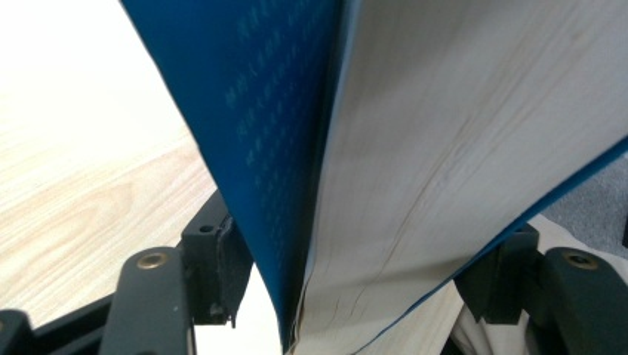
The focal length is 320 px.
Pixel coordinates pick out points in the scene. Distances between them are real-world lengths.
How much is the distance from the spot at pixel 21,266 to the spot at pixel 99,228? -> 49 millimeters
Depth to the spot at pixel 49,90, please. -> 304 millimeters
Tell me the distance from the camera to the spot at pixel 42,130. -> 277 millimeters
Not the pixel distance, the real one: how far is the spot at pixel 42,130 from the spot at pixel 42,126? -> 6 millimeters
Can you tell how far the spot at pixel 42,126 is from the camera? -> 280 millimeters
